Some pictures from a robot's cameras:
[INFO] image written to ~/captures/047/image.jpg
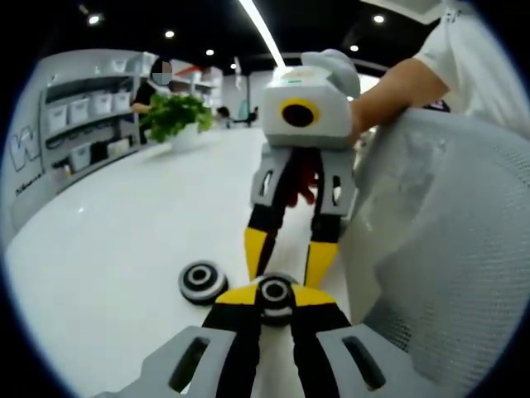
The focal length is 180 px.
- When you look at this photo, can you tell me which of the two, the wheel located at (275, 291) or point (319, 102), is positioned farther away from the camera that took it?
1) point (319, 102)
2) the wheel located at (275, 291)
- 2)
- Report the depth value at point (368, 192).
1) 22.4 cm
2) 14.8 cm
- 1)
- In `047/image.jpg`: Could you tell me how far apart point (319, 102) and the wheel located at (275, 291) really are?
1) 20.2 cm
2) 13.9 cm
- 2)
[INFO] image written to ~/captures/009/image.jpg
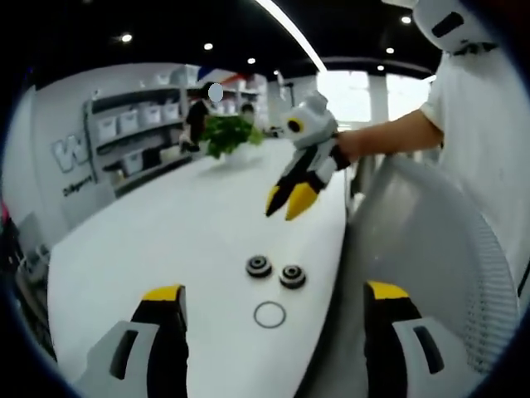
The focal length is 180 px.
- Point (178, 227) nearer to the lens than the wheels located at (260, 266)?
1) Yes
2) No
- 2)
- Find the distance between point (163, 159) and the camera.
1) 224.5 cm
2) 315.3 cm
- 1)
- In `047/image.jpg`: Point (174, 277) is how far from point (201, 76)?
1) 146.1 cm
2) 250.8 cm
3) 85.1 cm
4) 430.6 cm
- 4)
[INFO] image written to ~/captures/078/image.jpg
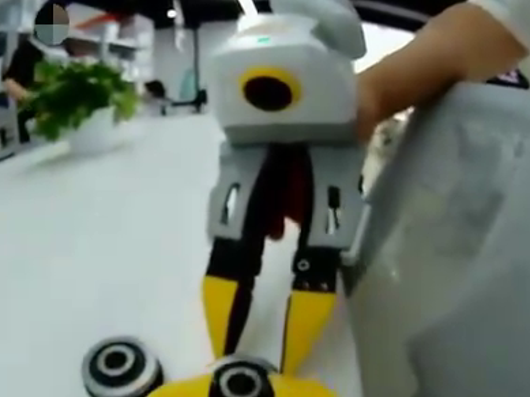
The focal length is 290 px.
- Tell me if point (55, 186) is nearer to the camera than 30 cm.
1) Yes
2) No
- 2)
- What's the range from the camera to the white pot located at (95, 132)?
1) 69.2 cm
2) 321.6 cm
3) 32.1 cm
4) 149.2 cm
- 1)
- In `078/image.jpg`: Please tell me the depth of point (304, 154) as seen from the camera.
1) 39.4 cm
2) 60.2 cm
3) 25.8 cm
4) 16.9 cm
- 4)
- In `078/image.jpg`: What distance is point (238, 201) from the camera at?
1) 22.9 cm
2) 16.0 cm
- 2)
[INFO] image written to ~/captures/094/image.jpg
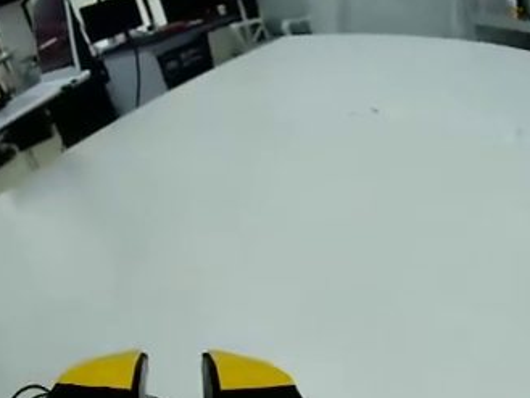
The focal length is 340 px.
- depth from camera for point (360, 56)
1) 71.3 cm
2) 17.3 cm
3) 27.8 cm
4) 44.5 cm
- 1)
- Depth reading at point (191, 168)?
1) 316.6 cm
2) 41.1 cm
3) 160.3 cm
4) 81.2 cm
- 2)
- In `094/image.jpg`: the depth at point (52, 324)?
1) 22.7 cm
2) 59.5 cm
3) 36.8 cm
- 1)
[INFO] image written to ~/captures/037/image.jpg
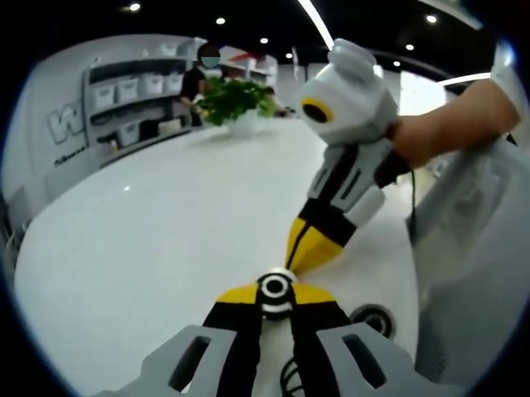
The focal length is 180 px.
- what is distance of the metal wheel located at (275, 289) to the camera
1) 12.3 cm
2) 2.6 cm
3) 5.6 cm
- 1)
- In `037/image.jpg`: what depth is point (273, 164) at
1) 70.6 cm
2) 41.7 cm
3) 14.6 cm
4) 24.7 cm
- 2)
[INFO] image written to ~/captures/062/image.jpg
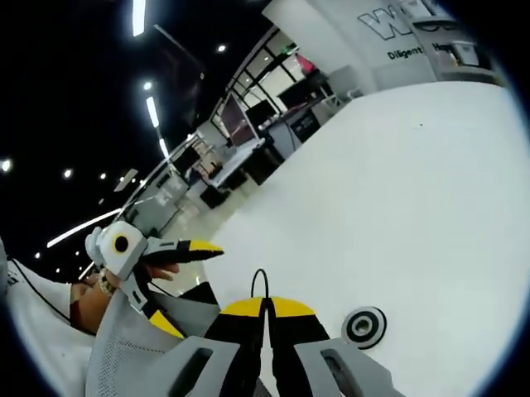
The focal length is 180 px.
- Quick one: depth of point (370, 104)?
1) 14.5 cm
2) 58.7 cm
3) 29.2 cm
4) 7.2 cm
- 2)
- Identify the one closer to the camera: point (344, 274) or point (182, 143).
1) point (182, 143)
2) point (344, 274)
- 2)
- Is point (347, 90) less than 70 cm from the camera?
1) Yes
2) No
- 2)
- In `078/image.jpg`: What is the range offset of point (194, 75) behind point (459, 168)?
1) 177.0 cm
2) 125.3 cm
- 1)
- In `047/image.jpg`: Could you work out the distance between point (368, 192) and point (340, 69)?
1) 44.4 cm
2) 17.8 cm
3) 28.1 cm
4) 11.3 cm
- 2)
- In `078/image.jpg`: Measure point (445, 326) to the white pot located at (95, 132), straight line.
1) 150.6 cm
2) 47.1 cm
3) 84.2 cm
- 3)
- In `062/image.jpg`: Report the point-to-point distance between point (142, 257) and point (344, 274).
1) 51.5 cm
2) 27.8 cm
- 2)
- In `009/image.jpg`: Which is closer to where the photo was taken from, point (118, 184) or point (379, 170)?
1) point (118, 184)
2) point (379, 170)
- 2)
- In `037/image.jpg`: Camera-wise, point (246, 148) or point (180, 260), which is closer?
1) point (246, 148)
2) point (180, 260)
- 2)
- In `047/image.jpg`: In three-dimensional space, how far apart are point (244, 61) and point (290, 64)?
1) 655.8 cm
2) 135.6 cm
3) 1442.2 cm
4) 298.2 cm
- 2)
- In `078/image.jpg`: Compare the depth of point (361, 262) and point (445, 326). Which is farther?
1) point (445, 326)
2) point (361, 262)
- 2)
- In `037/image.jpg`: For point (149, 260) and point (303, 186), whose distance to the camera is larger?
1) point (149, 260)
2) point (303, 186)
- 2)
